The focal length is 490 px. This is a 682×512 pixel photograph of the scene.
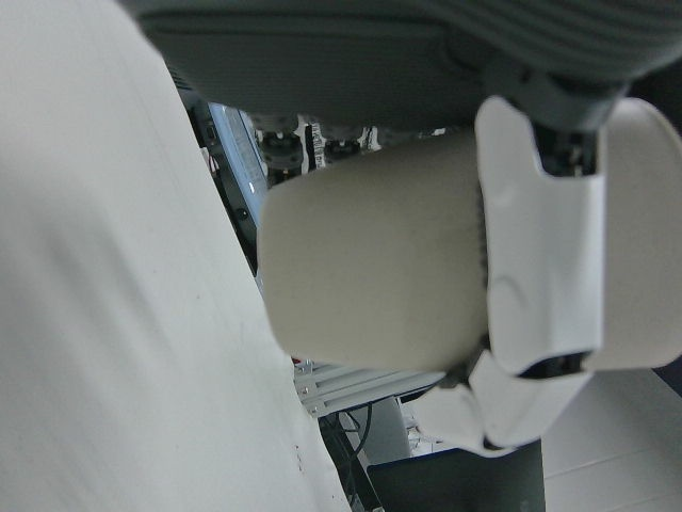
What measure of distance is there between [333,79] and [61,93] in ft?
0.863

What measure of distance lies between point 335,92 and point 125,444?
22.3 cm

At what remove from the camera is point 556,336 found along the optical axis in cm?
7.7

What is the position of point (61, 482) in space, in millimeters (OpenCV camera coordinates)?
(-110, 90, 192)

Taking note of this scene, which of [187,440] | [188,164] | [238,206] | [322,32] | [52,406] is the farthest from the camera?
[238,206]

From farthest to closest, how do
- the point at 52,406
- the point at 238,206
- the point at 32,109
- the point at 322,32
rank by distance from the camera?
the point at 238,206 > the point at 32,109 > the point at 52,406 > the point at 322,32

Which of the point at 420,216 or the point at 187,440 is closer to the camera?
the point at 420,216

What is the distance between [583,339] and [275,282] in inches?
2.53

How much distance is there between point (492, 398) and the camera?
9.3cm

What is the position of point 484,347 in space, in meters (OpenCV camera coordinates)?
(0.027, 0.018, 0.096)

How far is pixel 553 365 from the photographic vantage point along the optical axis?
8.2 cm

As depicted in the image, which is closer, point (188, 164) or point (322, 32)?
point (322, 32)

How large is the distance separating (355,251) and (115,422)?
194 millimetres

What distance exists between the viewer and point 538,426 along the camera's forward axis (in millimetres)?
92

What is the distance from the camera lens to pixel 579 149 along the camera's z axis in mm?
71

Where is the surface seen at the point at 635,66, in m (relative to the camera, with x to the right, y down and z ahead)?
(0.036, -0.023, 0.061)

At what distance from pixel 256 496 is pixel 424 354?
33.9 cm

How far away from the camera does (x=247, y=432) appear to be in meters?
0.411

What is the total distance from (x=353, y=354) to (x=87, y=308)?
0.187 meters

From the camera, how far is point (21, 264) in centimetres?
20.8

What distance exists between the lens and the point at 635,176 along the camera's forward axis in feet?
0.305

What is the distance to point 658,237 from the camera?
0.092 m

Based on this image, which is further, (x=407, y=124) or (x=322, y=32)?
(x=407, y=124)
